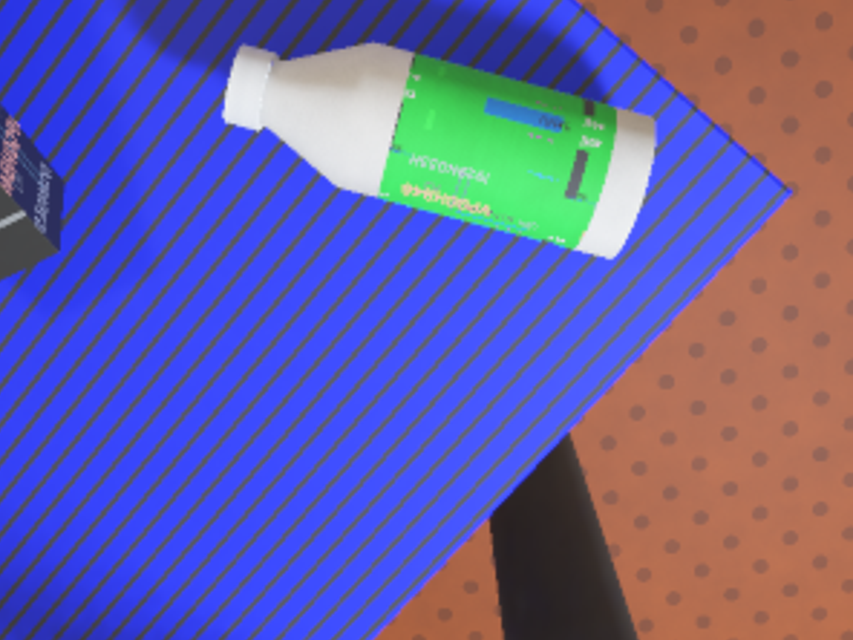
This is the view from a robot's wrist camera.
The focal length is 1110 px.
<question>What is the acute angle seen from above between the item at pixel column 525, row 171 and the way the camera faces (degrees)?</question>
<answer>75 deg.</answer>
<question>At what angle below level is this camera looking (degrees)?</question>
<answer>74 deg.</answer>
